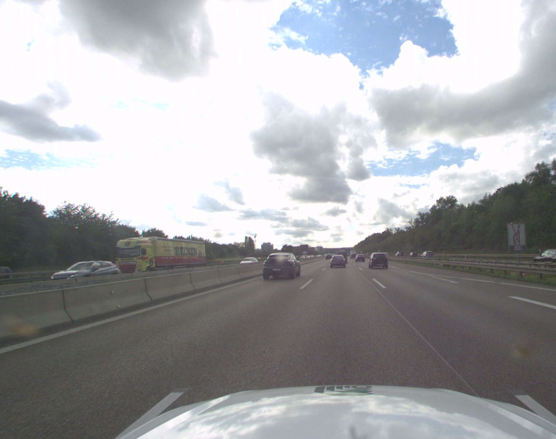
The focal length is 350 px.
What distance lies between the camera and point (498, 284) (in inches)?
582

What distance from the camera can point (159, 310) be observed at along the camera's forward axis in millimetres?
10545

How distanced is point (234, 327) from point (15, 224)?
63400 millimetres

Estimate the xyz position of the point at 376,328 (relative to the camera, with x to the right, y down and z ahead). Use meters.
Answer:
(1.98, 2.17, 6.71)

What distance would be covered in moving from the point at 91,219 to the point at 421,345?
265ft

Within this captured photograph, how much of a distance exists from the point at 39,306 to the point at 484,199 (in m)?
82.6

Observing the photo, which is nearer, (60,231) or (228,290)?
(228,290)

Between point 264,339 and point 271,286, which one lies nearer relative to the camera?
point 264,339

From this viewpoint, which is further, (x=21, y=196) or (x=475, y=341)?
(x=21, y=196)

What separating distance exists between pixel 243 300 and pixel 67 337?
17.6 ft

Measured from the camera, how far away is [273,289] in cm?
1536

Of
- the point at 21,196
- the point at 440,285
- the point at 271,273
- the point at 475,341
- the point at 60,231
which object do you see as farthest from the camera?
the point at 60,231

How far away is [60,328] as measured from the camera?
8.29 m

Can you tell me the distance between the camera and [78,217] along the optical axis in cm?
7443

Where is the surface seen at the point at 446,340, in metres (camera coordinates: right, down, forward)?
(2.90, 2.05, 5.53)

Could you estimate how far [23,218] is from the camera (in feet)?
197

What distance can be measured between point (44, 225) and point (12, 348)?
68.3 metres

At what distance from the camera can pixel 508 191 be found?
62.0 metres

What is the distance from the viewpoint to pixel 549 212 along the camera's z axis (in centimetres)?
4211

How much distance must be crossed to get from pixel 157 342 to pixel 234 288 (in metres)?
9.91

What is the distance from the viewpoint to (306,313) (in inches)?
349

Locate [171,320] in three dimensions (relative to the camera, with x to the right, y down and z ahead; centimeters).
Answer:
(-241, 237, 865)

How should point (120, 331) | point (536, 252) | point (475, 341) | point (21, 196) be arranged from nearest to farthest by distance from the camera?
point (475, 341), point (120, 331), point (536, 252), point (21, 196)
